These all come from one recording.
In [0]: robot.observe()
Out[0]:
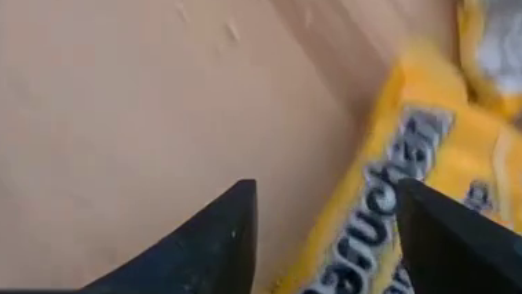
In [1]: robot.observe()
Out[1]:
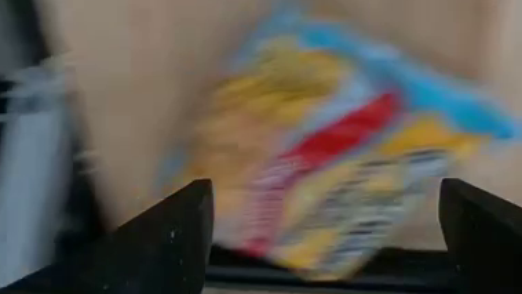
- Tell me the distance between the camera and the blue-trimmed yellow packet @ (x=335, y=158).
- 17.5 cm
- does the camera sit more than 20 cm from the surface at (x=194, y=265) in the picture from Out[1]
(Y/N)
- N
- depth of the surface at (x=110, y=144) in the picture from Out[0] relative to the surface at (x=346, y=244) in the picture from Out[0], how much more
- 2.8 cm
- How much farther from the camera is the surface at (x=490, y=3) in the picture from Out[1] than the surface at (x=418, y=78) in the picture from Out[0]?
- 2.4 cm
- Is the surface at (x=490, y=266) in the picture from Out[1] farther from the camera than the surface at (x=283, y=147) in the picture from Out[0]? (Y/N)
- N
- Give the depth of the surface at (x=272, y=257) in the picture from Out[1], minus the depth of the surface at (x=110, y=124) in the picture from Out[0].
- 5.8 cm
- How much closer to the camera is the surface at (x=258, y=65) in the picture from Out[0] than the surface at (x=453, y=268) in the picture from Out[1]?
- 7.7 cm
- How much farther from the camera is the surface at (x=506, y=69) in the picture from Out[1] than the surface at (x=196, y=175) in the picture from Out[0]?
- 3.0 cm
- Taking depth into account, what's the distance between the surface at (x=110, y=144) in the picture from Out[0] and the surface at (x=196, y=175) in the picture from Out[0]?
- 3.0 cm
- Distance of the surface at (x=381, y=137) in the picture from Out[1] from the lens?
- 17.0 cm
